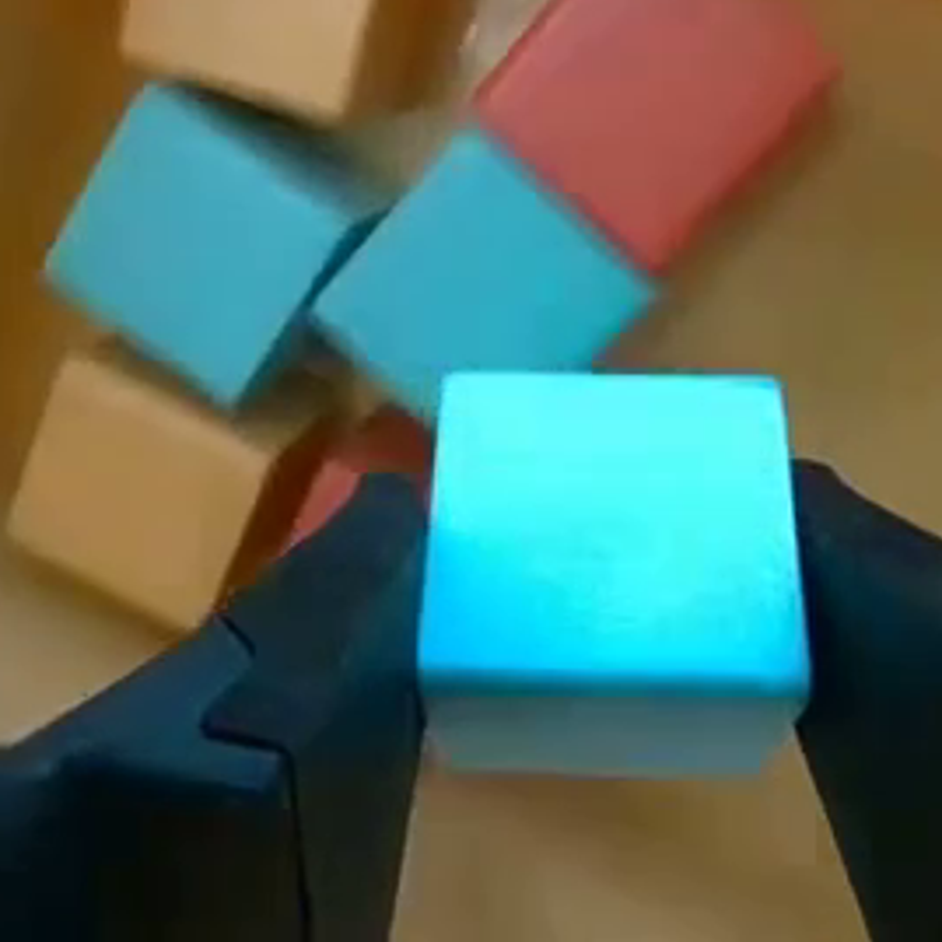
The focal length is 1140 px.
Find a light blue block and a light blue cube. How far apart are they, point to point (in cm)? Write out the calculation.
Light blue block: pixel (614, 611), depth ~ 8.9 cm
Light blue cube: pixel (485, 285), depth ~ 13.6 cm
Difference in the image plane ~ 2.9 cm
Depth difference = 13.6 - 8.9 = 4.7 cm
Straight-line distance = sqrt(difference in the image plane**2 + depth difference**2) = sqrt(2.9**2 + 4.7**2) = 5.5 cm
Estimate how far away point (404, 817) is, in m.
0.087
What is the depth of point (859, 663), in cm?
8.3
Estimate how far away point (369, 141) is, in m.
0.162
